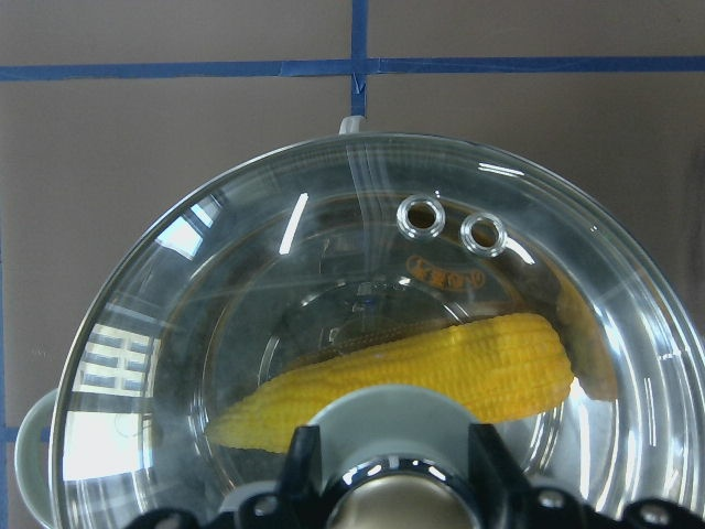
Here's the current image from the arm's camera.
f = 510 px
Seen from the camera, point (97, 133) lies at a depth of 329 millimeters.
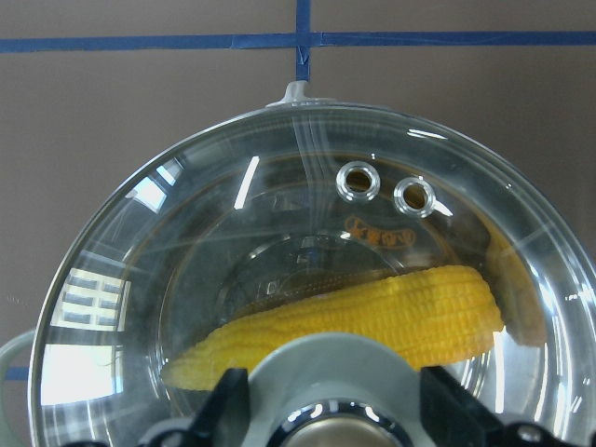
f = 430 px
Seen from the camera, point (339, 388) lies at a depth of 138 millimeters.
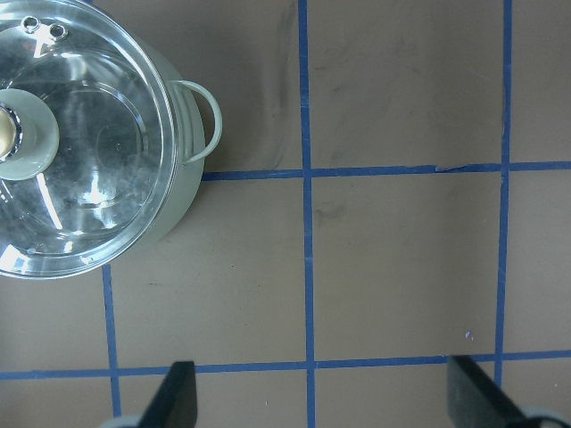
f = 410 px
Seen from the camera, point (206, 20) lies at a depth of 458 millimeters.
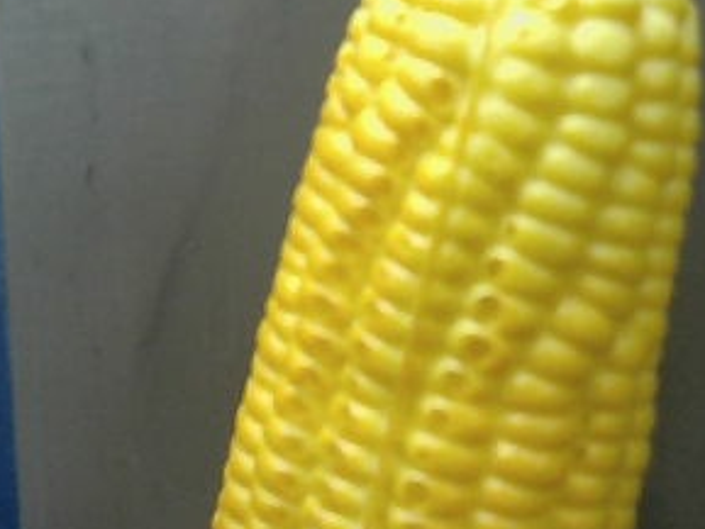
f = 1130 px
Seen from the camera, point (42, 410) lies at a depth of 176 millimeters.
